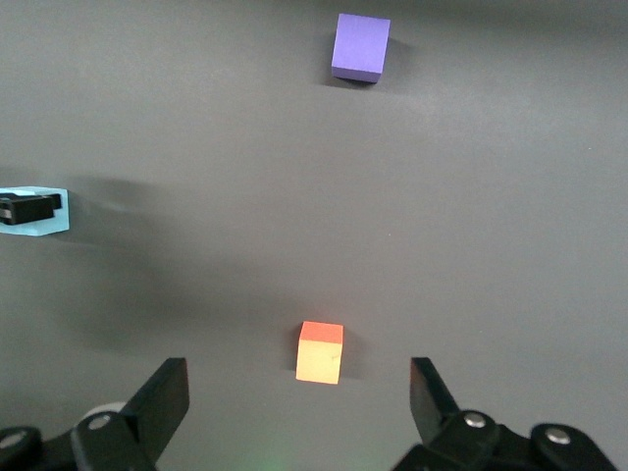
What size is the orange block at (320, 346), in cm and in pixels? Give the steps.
Physical size ≈ 8.2 cm
Edges: (316, 381), (323, 323)
Size in pixels = √((323 − 316)² + (381 − 323)²) = 58 px
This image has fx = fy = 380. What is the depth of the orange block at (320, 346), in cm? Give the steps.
Distance from the camera = focal length × physical size ÷ size in pixels = 380 × 8.2 ÷ 58 = 53.7 cm
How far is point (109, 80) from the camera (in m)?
0.53
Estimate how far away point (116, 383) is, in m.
0.62
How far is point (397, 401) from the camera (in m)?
0.59
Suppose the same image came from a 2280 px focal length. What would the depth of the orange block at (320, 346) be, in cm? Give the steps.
Distance from the camera = focal length × physical size ÷ size in pixels = 2280 × 8.2 ÷ 58 = 322.3 cm
